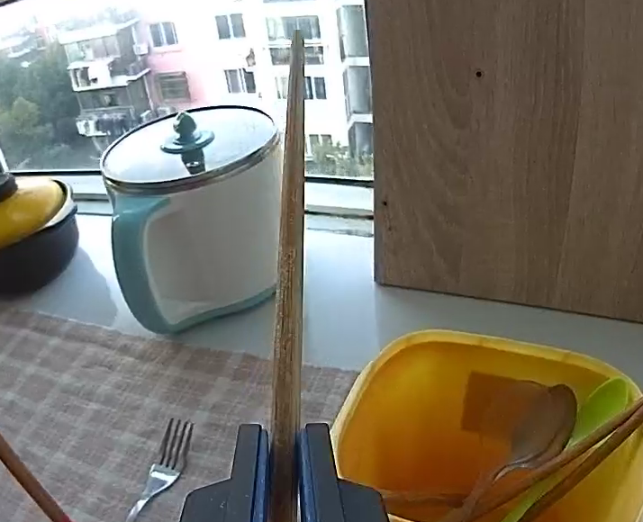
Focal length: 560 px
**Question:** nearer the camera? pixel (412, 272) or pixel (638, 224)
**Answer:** Pixel (638, 224)

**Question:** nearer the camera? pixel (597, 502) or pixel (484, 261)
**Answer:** Pixel (597, 502)

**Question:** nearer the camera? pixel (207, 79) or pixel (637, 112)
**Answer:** Pixel (637, 112)

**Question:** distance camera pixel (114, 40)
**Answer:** 62.7 centimetres

